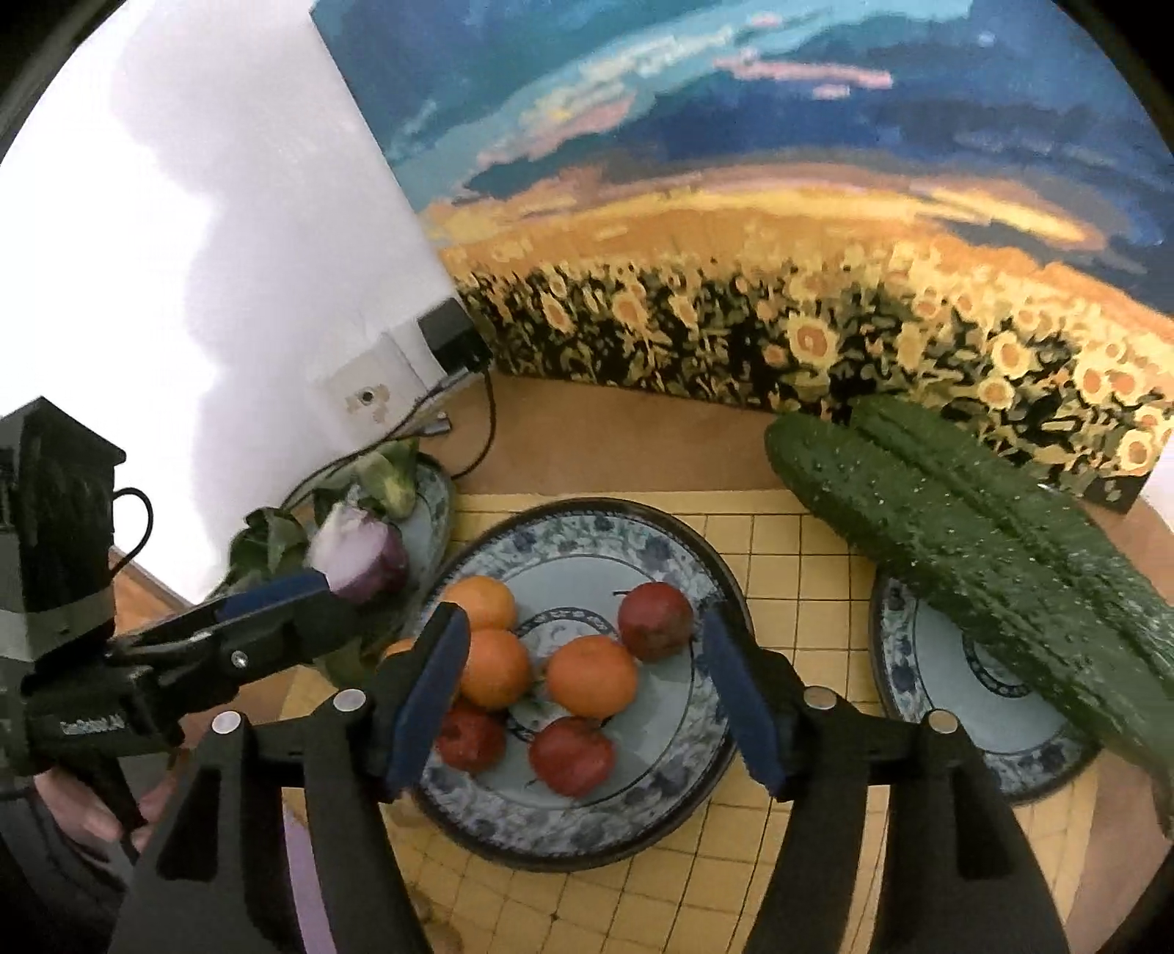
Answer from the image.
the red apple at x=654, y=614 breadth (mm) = 29
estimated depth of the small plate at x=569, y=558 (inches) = 9.0
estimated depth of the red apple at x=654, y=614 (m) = 0.163
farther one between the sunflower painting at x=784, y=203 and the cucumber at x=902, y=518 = sunflower painting
